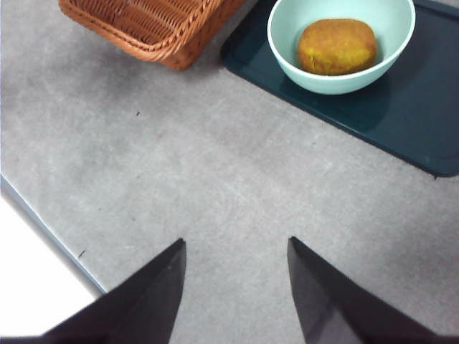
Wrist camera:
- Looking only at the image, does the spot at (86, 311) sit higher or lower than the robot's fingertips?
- Lower
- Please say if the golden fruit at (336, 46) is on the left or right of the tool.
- Right
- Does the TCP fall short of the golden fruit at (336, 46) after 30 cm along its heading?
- Nope
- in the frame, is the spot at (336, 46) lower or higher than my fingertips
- Higher
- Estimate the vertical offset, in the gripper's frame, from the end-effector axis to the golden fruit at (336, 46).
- Up: 7.1 cm
